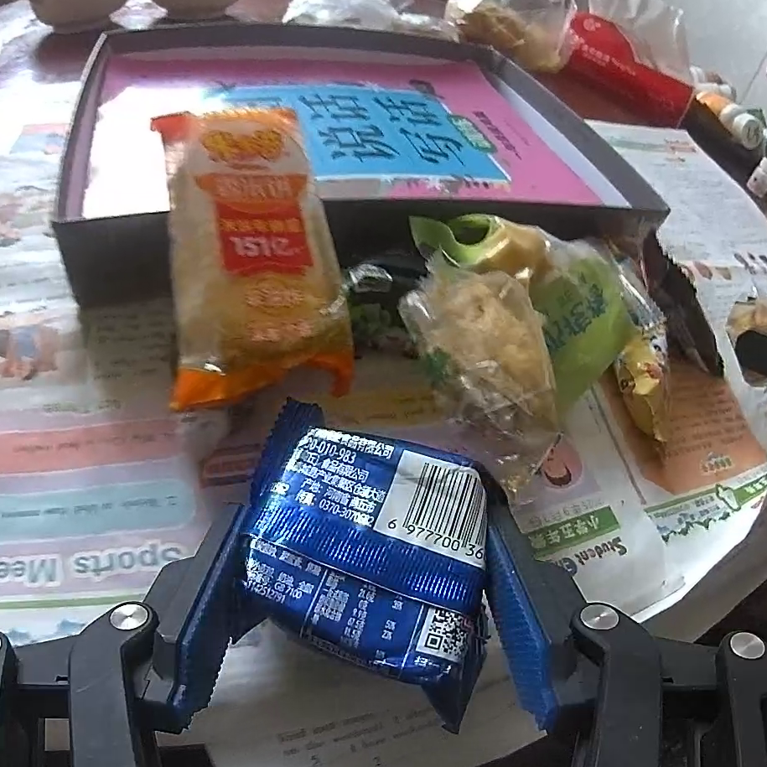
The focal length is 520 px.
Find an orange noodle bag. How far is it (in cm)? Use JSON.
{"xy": [256, 254], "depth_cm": 13.3}
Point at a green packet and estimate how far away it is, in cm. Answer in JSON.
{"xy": [581, 321], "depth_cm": 18.2}
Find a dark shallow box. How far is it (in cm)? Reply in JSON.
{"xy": [581, 145], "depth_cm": 29.9}
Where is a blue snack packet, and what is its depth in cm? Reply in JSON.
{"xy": [373, 547], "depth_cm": 10.3}
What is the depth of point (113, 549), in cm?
12.7
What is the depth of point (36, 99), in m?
0.260
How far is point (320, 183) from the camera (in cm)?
23.0
